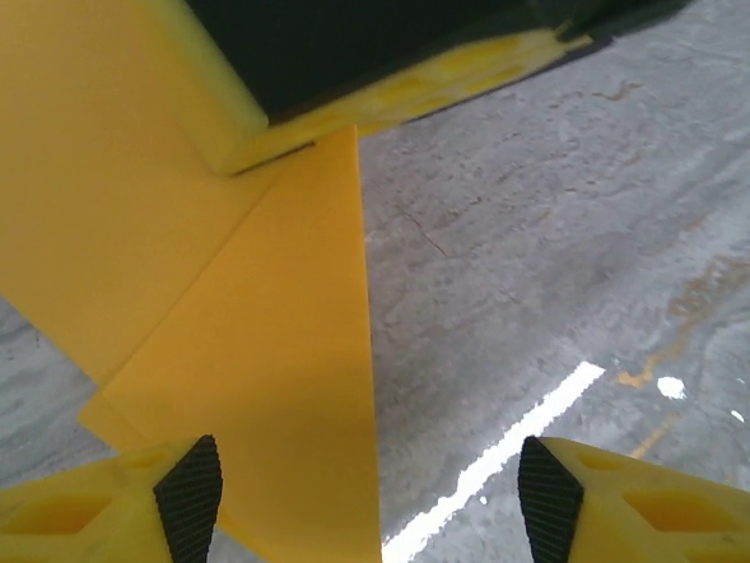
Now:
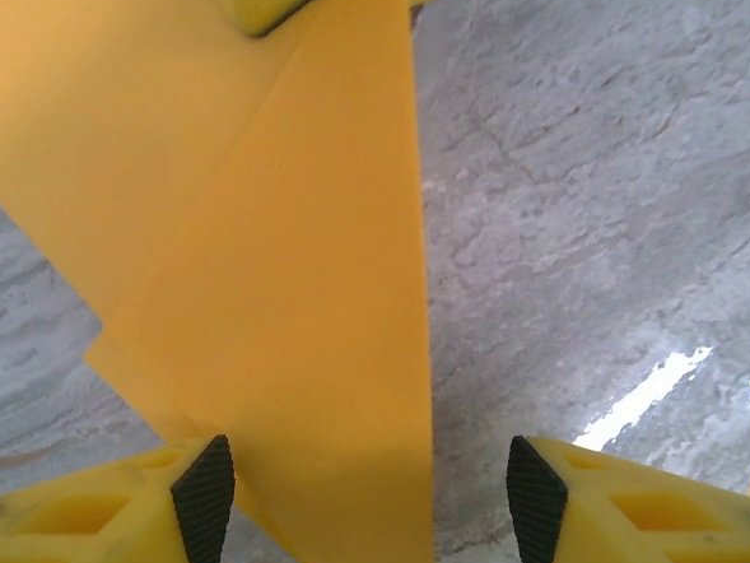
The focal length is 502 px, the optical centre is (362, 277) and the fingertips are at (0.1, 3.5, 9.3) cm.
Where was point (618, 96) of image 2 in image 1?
[510, 189]
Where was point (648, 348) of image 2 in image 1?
[530, 388]
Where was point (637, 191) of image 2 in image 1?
[523, 265]
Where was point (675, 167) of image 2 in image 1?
[552, 246]
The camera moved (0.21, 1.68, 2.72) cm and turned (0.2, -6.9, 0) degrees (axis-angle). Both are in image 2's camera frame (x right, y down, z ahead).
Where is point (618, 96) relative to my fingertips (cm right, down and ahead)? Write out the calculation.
Same point in image 1: (510, 189)
Lens distortion: small
Without the rotation = (510, 189) rotated by (-0.2, 6.9, 0) degrees = (578, 187)
Parallax in y = 187 - 96 = 91 px
Pixels from centre = 187 - 277 = -90 px
Depth = (focal length · move down - pixels from centre · move ahead) / parallax = (502 · 1.68 - (-90) · 2.72) / 91 = (843.36 - (-244.8)) / 91 = 1088.16 / 91 = 12.0 cm
Right of the camera = (x - centre x) · depth / focal length = (618 - 362) · 12.0 / 502 = 6.1 cm
Down from the camera = (y - centre y) · depth / focal length = (96 - 277) · 12.0 / 502 = -4.3 cm
Offset = (right, down, depth) - fingertips = (6.1, -4.3, 12.0) - (0.1, 3.5, 9.3) = (6.0, -7.8, 2.7) cm
Between the fingers? no
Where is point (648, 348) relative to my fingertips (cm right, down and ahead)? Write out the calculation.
Same point in image 1: (530, 388)
Lens distortion: small
Without the rotation = (530, 388) rotated by (-0.2, 6.9, 0) degrees = (601, 395)
Parallax in x = 601 - 648 = -47 px
Pixels from centre = 601 - 362 = 239 px
Depth = (focal length · move right - pixels from centre · move ahead) / parallax = (502 · 0.21 - 239 · 2.72) / (-47) = (105.42 - 650.08) / (-47) = -544.66 / (-47) = 11.6 cm
Right of the camera = (x - centre x) · depth / focal length = (648 - 362) · 11.6 / 502 = 6.6 cm
Down from the camera = (y - centre y) · depth / focal length = (348 - 277) · 11.6 / 502 = 1.6 cm
Offset = (right, down, depth) - fingertips = (6.6, 1.6, 11.6) - (0.1, 3.5, 9.3) = (6.5, -1.9, 2.3) cm
Between the fingers? no
